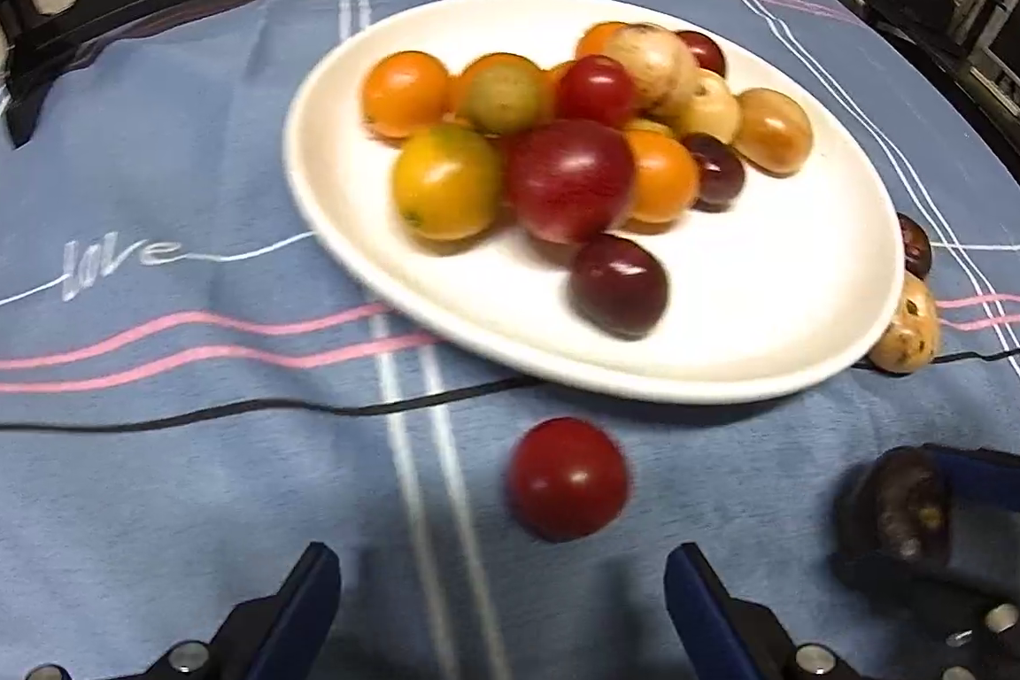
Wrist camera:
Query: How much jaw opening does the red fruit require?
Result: 33mm.
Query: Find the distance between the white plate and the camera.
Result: 183mm.
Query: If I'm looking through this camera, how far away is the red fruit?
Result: 134mm.
